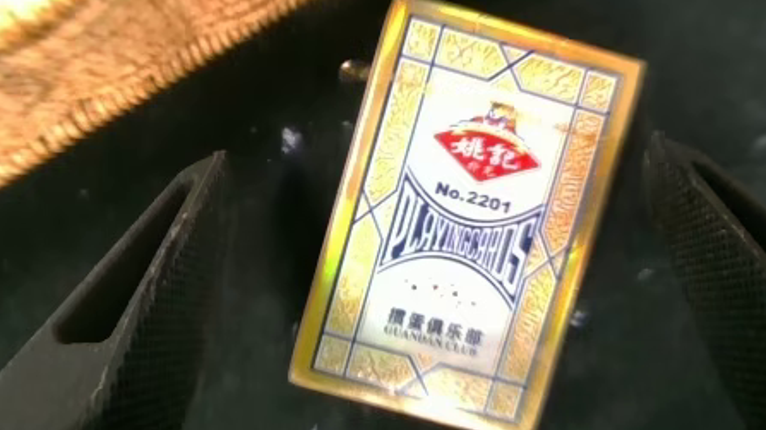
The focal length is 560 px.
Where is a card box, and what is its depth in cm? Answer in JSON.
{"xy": [468, 209], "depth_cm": 12.5}
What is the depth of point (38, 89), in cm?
10.7
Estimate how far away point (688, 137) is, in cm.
14.4
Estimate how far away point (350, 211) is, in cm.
12.5
